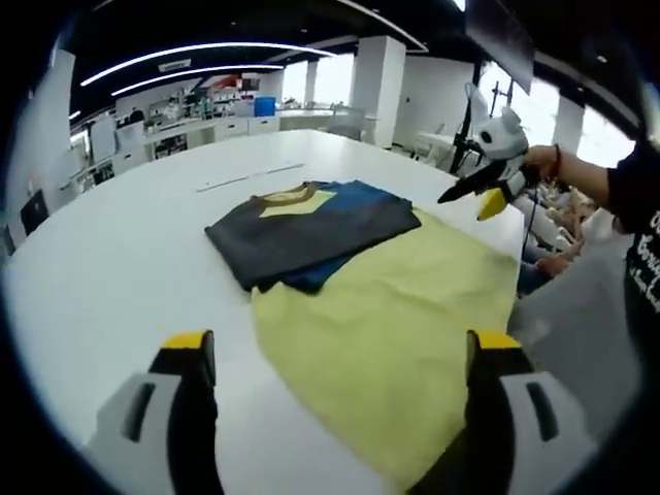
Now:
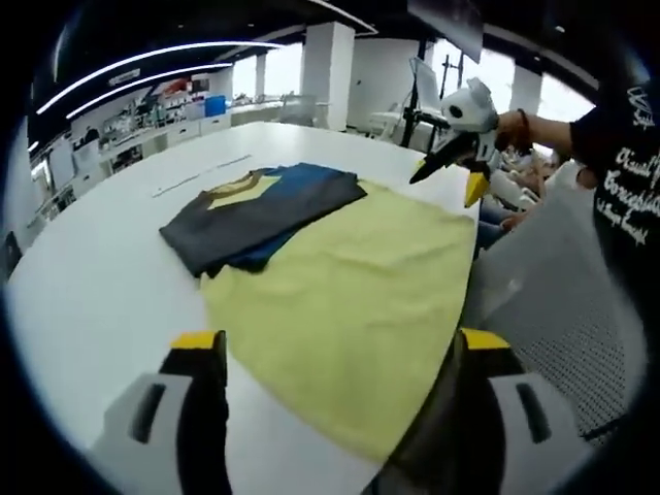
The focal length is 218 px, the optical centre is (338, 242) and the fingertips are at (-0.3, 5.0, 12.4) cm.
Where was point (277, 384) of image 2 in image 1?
[323, 409]
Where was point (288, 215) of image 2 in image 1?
[344, 236]
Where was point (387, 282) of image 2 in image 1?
[438, 319]
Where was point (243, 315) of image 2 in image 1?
[296, 338]
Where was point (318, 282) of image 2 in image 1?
[372, 312]
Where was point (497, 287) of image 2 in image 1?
[528, 327]
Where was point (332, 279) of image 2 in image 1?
[386, 311]
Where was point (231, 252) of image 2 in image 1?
[285, 268]
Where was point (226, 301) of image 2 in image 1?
[278, 321]
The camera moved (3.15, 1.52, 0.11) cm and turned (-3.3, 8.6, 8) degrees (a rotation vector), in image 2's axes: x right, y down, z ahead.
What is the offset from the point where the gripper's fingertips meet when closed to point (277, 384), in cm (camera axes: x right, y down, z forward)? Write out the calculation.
Same point in image 1: (323, 409)
Lens distortion: too large to triangulate
Depth ≈ 13.2 cm
Right of the camera ≈ -4.5 cm
Down from the camera ≈ 10.5 cm
Offset = (right, down, depth) - fingertips = (-4.5, 10.5, 13.2) - (-0.3, 5.0, 12.4) = (-4.2, 5.5, 0.8) cm
Between the fingers? no
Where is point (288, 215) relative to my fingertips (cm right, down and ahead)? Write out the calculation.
Same point in image 1: (344, 236)
Lens distortion: too large to triangulate
Depth ≈ 29.9 cm
Right of the camera ≈ -7.1 cm
Down from the camera ≈ -3.9 cm
Offset = (right, down, depth) - fingertips = (-7.1, -3.9, 29.9) - (-0.3, 5.0, 12.4) = (-6.8, -8.9, 17.5) cm
Between the fingers? no
